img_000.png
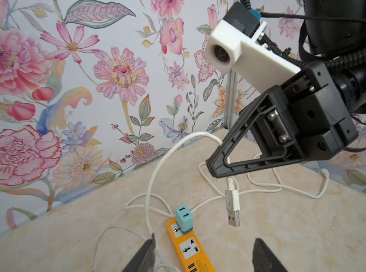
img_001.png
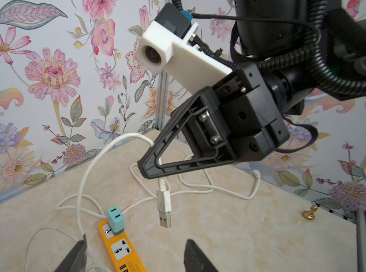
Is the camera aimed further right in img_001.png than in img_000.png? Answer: Yes.
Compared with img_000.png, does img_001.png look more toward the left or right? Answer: Right.
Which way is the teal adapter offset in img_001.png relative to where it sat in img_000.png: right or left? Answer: Left.
